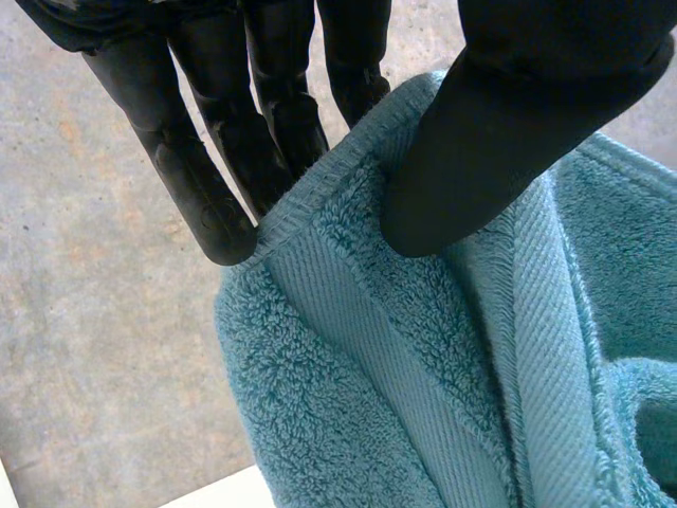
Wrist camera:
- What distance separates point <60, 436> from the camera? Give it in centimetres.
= 61.4
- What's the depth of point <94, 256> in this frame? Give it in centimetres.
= 62.7
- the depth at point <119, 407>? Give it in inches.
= 25.0
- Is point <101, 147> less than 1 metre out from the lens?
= Yep.
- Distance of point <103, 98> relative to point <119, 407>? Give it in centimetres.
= 47.5
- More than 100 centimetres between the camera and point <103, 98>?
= Nope.
